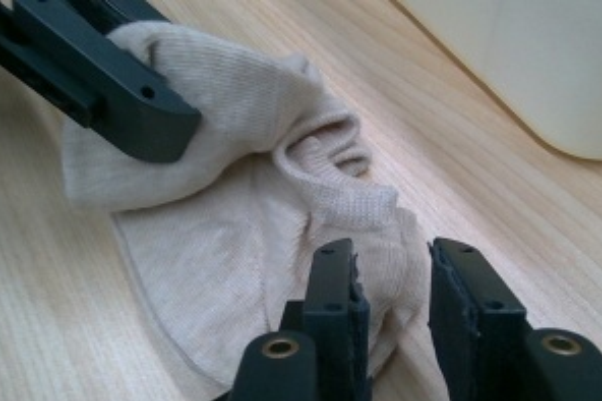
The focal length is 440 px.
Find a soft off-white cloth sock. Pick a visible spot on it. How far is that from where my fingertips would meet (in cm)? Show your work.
Where the fingertips would meet: at (390, 270), depth: about 11.2 cm
Soft off-white cloth sock: at (228, 214), depth: about 13.0 cm
Ahead = object depth - fingertip depth = 13.0 - 11.2 = 1.8 cm
Right of the fingertips: about -4.6 cm
Down from the fingertips: about -1.5 cm
Straight-line distance = sqrt(ahead^2 + right^2 + down^2) = sqrt(1.8^2 + (-4.6)^2 + (-1.5)^2) = 5.2 cm
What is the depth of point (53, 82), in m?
0.09
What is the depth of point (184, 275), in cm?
12.3
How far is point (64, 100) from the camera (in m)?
0.10
